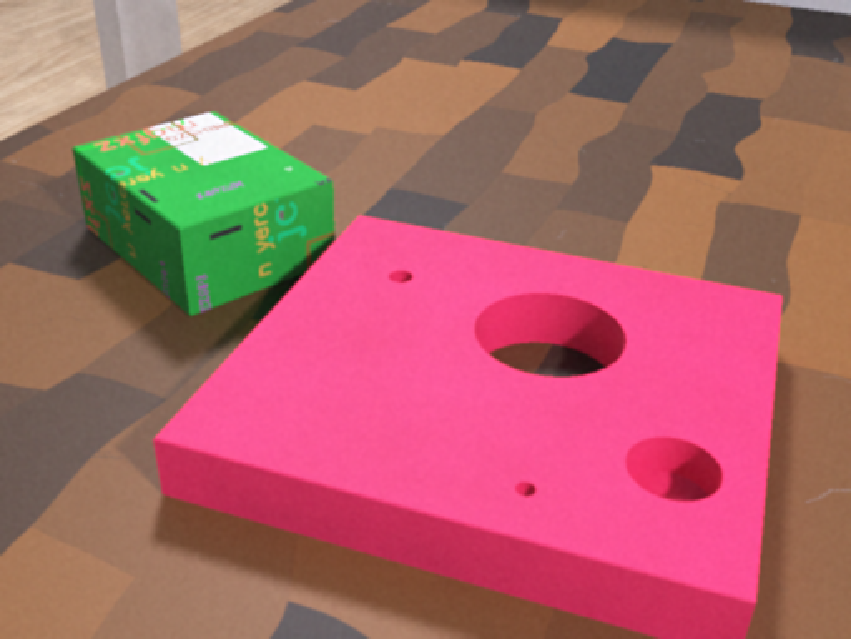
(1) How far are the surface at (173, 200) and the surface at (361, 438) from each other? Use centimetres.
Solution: 15
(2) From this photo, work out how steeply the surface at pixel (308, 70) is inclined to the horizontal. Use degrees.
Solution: 0
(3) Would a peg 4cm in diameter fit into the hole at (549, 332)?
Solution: yes
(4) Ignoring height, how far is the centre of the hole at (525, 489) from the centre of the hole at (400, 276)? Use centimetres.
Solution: 12
